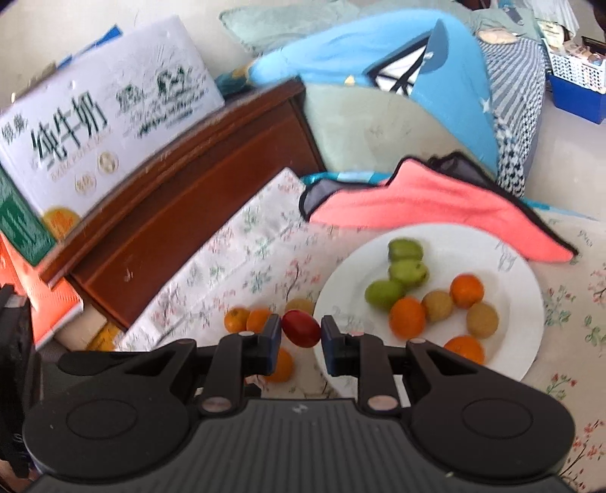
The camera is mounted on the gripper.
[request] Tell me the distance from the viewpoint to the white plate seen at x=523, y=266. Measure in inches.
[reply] Roughly 7.6 inches.
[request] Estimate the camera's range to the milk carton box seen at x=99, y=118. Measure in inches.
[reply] Roughly 10.8 inches.
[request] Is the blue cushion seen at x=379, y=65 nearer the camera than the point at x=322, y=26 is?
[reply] Yes.
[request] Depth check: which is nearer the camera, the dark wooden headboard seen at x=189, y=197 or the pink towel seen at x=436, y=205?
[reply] The pink towel.
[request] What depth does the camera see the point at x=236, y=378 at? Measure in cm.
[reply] Roughly 6.7 centimetres.
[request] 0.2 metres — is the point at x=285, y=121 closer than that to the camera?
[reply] No.
